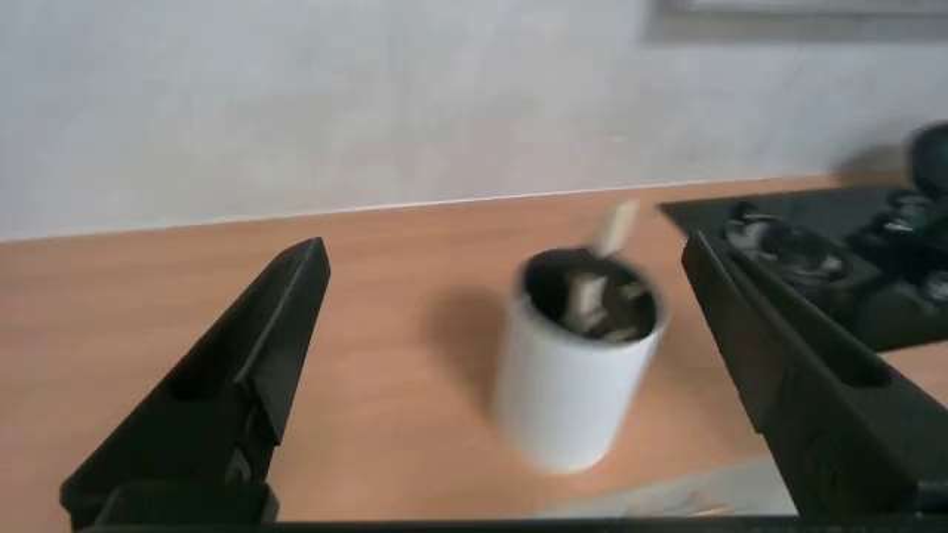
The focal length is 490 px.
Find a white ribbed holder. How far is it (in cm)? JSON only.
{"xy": [571, 376], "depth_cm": 42.8}
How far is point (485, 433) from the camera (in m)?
0.553
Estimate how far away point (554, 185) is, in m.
1.008
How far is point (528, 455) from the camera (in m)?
0.522
